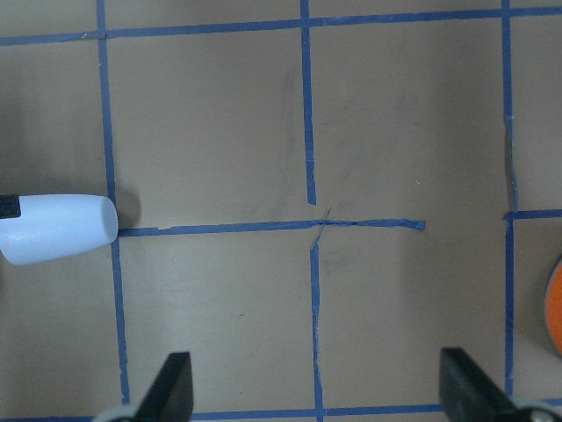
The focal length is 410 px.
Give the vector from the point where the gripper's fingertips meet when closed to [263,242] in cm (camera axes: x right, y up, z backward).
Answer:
(-3.4, 2.2, -33.7)

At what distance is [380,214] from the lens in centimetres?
49.3

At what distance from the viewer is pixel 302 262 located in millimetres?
498

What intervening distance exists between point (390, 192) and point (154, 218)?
28.8cm

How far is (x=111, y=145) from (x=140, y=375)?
0.943ft

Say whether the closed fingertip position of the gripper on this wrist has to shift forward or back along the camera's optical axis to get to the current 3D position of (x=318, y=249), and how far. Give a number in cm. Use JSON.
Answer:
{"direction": "forward", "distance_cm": 33.6}

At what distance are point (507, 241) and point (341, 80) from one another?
27.9 centimetres

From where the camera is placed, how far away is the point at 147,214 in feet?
1.638

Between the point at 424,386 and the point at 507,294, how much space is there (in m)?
0.151

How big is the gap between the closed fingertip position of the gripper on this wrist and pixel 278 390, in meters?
0.383

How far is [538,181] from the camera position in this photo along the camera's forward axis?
48.7 centimetres

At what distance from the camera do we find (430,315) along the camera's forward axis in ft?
1.633

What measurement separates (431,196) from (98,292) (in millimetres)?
424

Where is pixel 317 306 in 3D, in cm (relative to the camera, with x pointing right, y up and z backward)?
(4.3, -11.5, -50.0)

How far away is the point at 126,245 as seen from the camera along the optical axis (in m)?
0.502

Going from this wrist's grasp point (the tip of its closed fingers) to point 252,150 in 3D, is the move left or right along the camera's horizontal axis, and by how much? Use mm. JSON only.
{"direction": "left", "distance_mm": 48}

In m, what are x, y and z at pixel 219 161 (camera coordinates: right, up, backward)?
(-0.075, 0.062, -0.494)

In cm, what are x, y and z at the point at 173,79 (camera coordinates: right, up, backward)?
(-13.0, 16.0, -49.0)

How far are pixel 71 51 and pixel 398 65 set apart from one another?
39.2 centimetres

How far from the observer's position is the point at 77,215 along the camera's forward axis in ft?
1.446

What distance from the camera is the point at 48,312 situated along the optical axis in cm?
50.8

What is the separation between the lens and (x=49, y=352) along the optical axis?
0.511 metres
